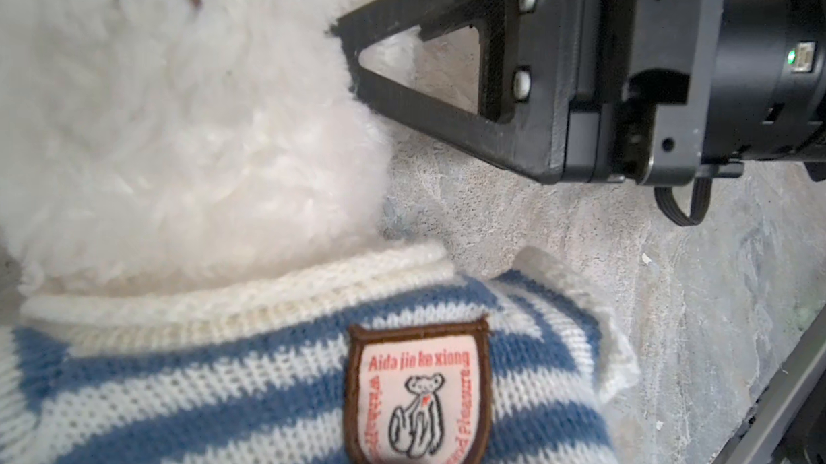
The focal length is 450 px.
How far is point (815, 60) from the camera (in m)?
0.126
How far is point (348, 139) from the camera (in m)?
0.124
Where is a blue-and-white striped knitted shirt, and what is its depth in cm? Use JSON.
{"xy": [111, 462], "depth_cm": 8.2}
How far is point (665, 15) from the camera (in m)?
0.109
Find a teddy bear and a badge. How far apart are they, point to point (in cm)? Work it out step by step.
Teddy bear: at (106, 75), depth: about 8.8 cm
Badge: at (416, 407), depth: about 8.9 cm
Gap across the image: about 8.6 cm
Depth gap = 8.9 - 8.8 = 0.1 cm
Straight-line distance = sqrt(gap across the image^2 + depth gap^2) = sqrt(8.6^2 + 0.1^2) = 8.6 cm
